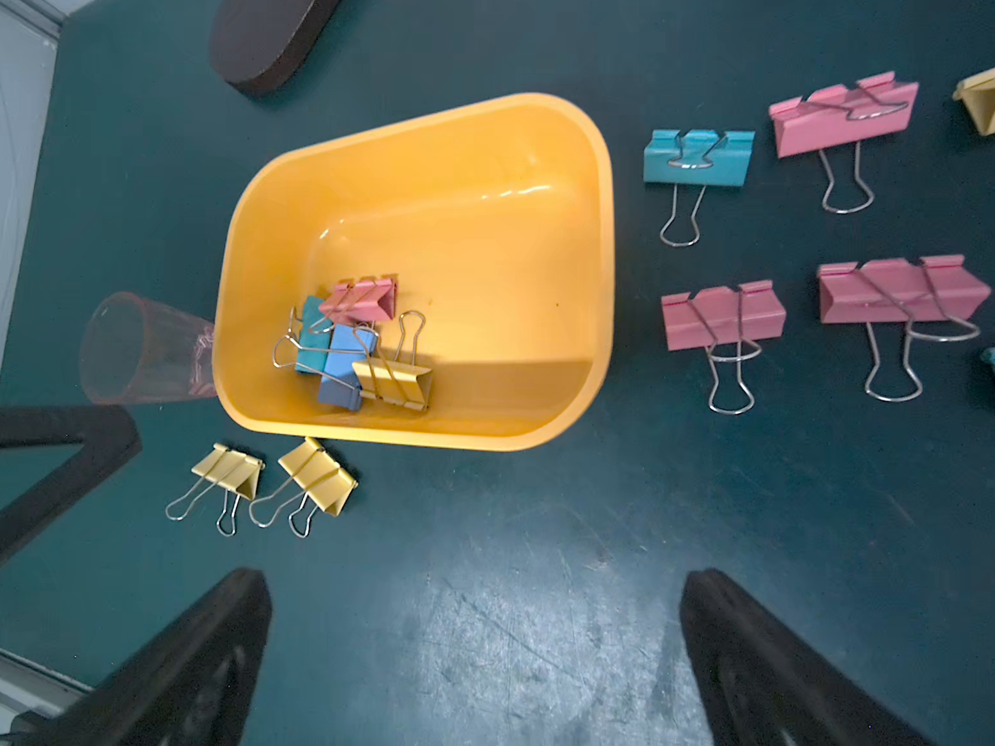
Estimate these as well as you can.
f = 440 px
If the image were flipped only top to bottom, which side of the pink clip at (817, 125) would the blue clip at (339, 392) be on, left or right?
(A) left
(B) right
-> A
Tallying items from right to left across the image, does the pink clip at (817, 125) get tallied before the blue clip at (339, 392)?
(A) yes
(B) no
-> A
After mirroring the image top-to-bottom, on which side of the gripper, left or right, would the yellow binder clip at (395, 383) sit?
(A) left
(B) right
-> A
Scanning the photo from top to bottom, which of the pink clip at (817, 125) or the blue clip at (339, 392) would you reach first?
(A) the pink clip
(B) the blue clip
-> A
